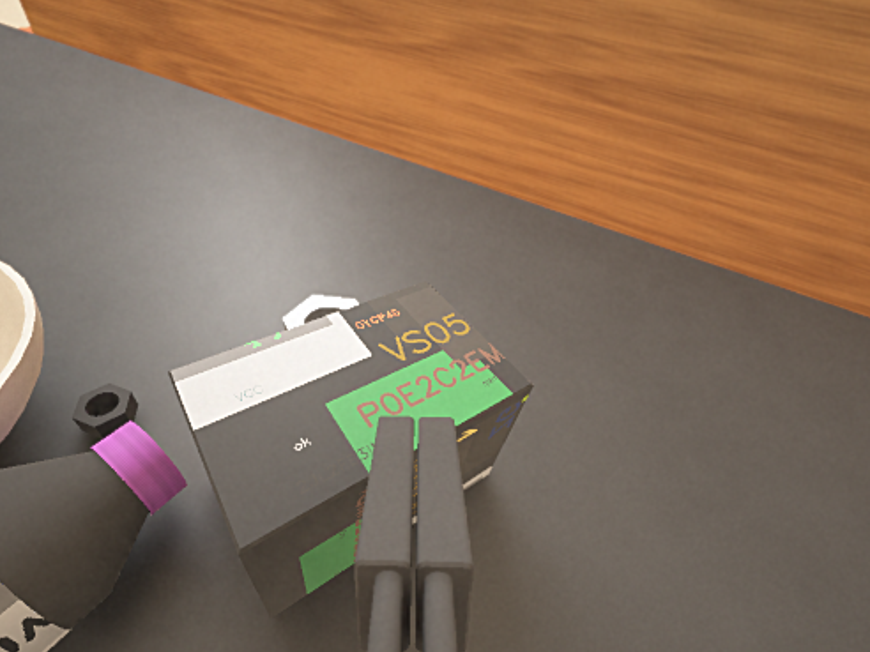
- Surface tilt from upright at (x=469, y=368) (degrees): 90
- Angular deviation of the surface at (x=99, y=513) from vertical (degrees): 37
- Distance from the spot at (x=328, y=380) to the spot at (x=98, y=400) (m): 0.121
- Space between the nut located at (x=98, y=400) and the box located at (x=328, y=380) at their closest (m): 0.043
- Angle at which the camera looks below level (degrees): 44
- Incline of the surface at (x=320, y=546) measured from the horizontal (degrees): 90
